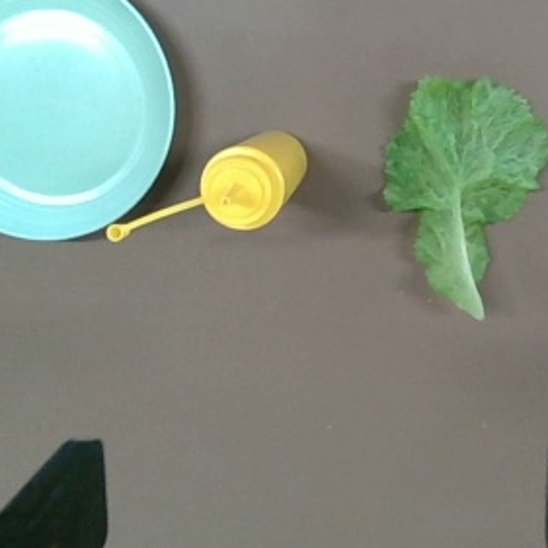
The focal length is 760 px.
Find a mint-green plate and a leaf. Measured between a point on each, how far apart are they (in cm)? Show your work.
Mint-green plate: at (38, 88), depth ~ 55.4 cm
Leaf: at (470, 151), depth ~ 54.0 cm
Offset across the image ~ 32.0 cm
Depth offset = 55.4 - 54.0 = 1.4 cm
Straight-line distance = sqrt(offset across the image**2 + depth offset**2) = sqrt(32.0**2 + 1.4**2) = 32.0 cm
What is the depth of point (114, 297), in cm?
58.2
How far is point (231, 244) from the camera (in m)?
0.57
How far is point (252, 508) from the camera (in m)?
0.60
